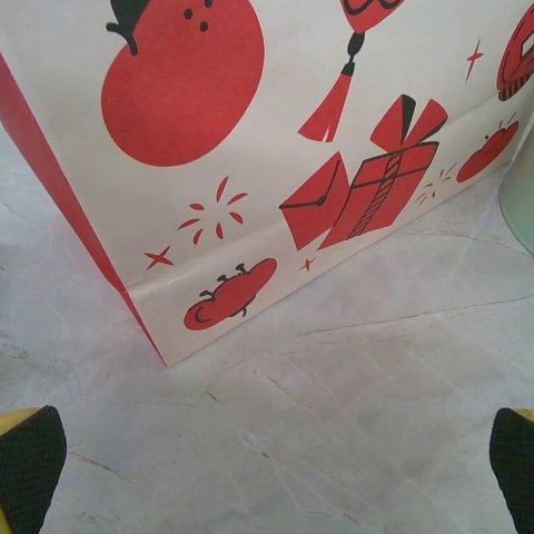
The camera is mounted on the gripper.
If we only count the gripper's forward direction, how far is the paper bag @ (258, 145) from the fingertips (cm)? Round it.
5
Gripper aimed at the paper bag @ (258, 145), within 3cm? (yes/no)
No.
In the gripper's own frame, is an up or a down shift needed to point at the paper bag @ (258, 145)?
up
